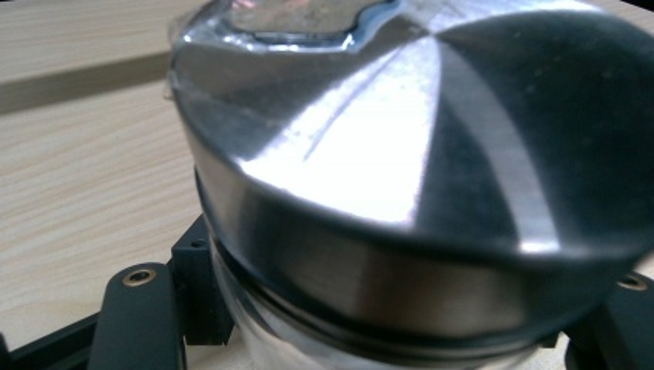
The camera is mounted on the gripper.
the point at (28,34) vs the point at (193,273), which is further away
Answer in a sentence.
Answer:
Of the point at (28,34) and the point at (193,273), the one with the larger depth is the point at (28,34).
From where this photo was taken, how far away is the point at (23,218)? Answer in a sentence.
Answer:
Measured from the camera, the point at (23,218) is 14.3 cm away.
If I drew a straight line from the point at (71,137) to the point at (33,201), how long would it be? Answer in a sentence.
Answer:
The Euclidean distance from the point at (71,137) to the point at (33,201) measures 4.6 cm.
Give me the depth of the point at (193,253). Use a full sentence.
Answer:
The camera's distance to the point at (193,253) comes out to 7.7 cm.
how much further is the point at (71,137) than the point at (33,201) from the cam
Answer in a sentence.
Answer:
The offset in depth of the point at (71,137) relative to the point at (33,201) is 3.1 cm.
How much distance separates the camera from the point at (96,94)? Answer in a sentence.
Answer:
The point at (96,94) appears at a camera distance of 21.0 cm.
Please determine how far apart the point at (193,273) and the point at (28,34) are. Answer in a sentence.
Answer:
The point at (193,273) and the point at (28,34) sit about 30.6 cm from each other.
